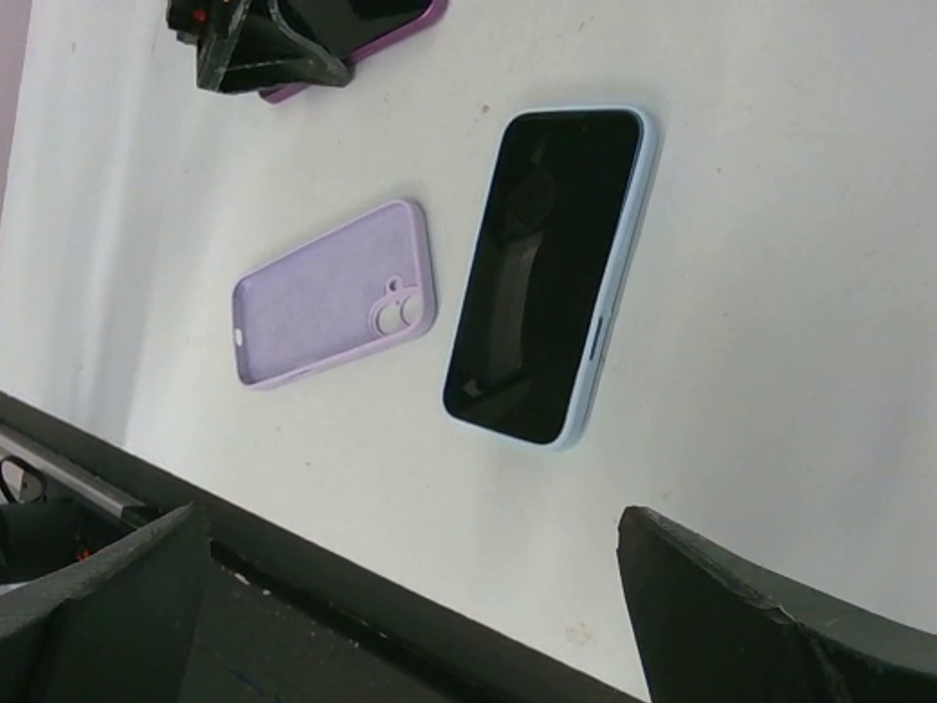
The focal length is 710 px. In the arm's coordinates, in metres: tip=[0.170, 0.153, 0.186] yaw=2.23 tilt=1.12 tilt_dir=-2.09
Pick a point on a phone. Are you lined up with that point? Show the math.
Phone: at (573, 170)
Where the gripper would land if lowered vertically: (682, 508)
Gap right in the image: about -0.036 m
Gap up in the image: about 0.145 m
Image right, in the arm's axes = (cos(yaw), sin(yaw)) = (cos(2.23), sin(2.23)) = (-0.612, 0.790)
Image up, in the arm's axes = (-sin(yaw), cos(yaw)) = (-0.790, -0.612)
Move = gap right * image right + gap up * image up = -0.036 * (-0.612, 0.790) + 0.145 * (-0.790, -0.612) = (-0.093, -0.117) m
Target = tip + move = (0.170, 0.153) + (-0.093, -0.117) = (0.077, 0.036) m
Length of the move = sqrt((-0.093)^2 + (-0.117)^2) = 0.149 m
Lined up (within 0.02 m)? 0.149 >= 0.02, so no
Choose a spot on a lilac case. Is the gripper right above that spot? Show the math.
Lilac case: at (348, 296)
Where the gripper would land if lowered vertically: (682, 508)
Gap right in the image: about -0.181 m
Gap up in the image: about 0.120 m
Image right, in the arm's axes = (cos(yaw), sin(yaw)) = (cos(2.23), sin(2.23)) = (-0.612, 0.790)
Image up, in the arm's axes = (-sin(yaw), cos(yaw)) = (-0.790, -0.612)
Move = gap right * image right + gap up * image up = -0.181 * (-0.612, 0.790) + 0.120 * (-0.790, -0.612) = (0.016, -0.216) m
Target = tip + move = (0.170, 0.153) + (0.016, -0.216) = (0.186, -0.063) m
Length of the move = sqrt(0.016^2 + (-0.216)^2) = 0.217 m
Lined up (within 0.02 m)? 0.217 >= 0.02, so no
